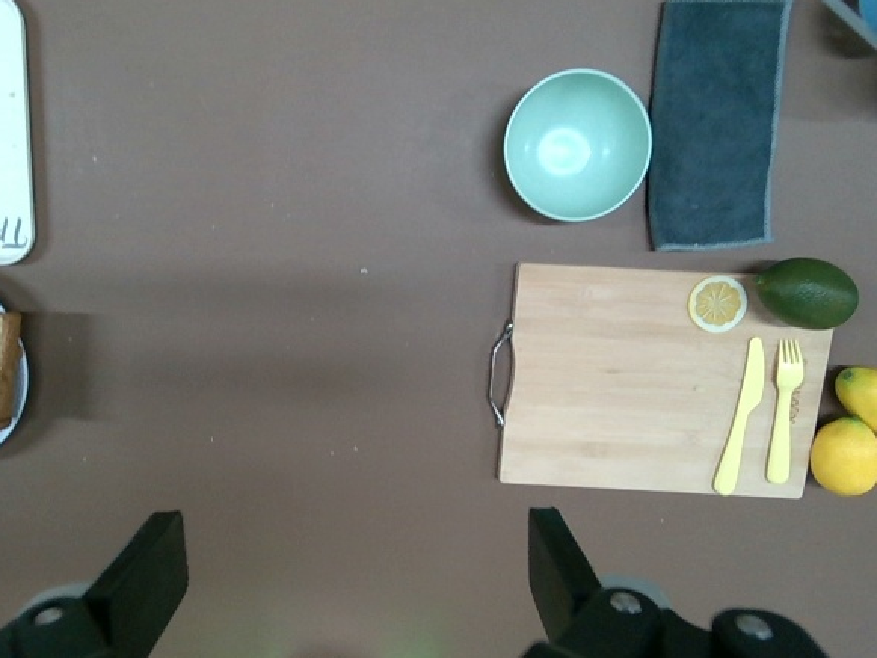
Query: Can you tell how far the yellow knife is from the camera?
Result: Its depth is about 23.6 inches.
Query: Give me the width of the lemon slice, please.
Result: It measures about 2.3 inches.
